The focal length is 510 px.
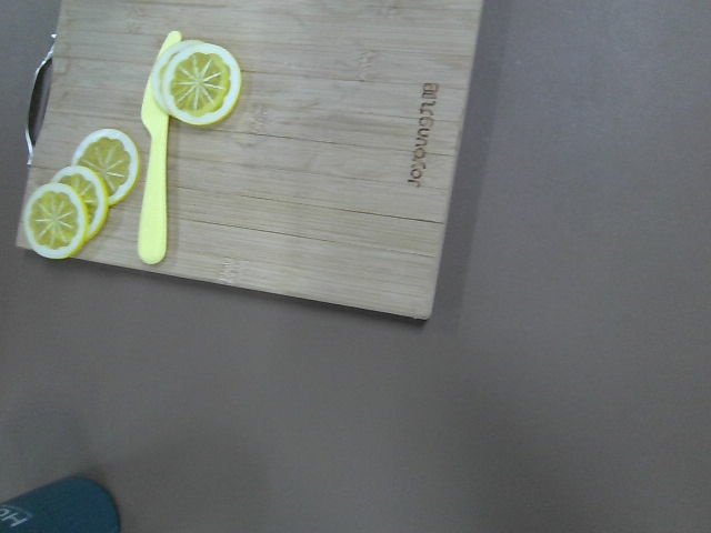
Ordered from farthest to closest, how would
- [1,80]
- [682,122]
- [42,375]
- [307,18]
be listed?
[1,80]
[42,375]
[307,18]
[682,122]

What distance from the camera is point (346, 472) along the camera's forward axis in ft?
1.159

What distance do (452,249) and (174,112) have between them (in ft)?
0.720

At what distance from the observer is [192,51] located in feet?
1.211

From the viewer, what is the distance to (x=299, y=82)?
1.186ft

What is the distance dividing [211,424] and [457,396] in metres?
0.179

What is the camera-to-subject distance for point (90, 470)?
0.395 metres

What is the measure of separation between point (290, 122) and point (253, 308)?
0.135 meters

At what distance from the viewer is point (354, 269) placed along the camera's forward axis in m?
0.346

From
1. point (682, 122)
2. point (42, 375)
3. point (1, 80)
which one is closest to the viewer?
point (682, 122)

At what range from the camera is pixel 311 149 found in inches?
14.03

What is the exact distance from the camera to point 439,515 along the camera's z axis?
33.9cm

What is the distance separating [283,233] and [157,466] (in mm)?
200

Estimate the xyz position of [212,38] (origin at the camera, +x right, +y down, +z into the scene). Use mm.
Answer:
(-106, -167, 378)

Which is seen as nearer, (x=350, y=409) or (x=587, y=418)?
(x=587, y=418)

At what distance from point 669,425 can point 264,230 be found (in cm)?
28.8

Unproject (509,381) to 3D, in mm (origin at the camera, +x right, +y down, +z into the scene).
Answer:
(99, 76, 335)

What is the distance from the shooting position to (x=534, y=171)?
1.113 feet

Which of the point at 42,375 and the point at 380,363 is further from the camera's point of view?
the point at 42,375

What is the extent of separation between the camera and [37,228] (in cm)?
39.3

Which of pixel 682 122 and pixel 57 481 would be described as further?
pixel 57 481

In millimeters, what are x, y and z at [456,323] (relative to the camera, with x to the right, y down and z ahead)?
(66, 39, 344)

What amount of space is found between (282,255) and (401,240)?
84mm
